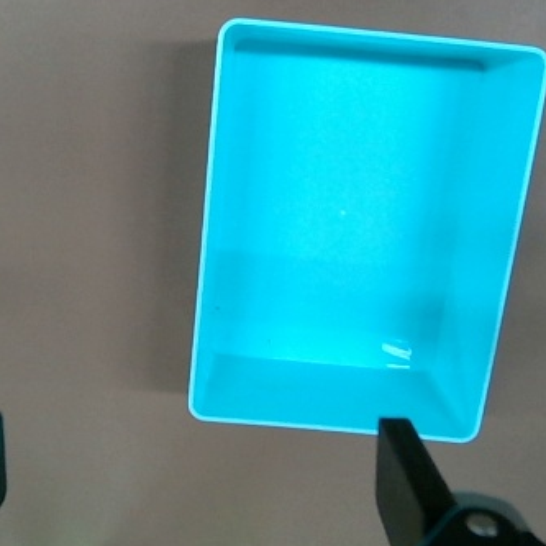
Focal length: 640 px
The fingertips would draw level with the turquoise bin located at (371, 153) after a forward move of 38.7 centimetres.
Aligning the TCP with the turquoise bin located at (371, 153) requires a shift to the right.
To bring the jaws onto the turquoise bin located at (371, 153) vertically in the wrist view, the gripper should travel 5.3 centimetres up.
